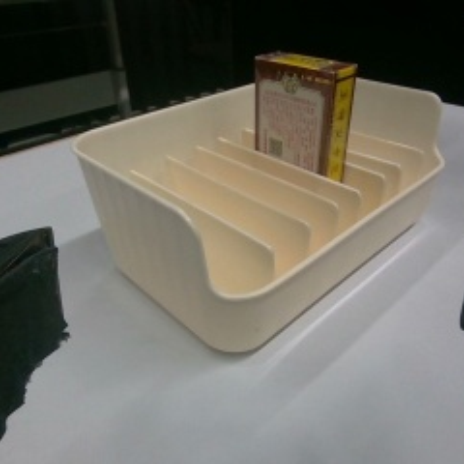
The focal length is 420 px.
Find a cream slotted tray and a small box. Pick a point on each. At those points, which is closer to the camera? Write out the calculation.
Cream slotted tray: at (219, 298), depth ≈ 19.0 cm
Small box: at (304, 115), depth ≈ 27.0 cm
Depths: 19.0 < 27.0
Answer: cream slotted tray
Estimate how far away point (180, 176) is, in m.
0.283
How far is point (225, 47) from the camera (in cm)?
175.2
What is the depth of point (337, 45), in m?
1.218
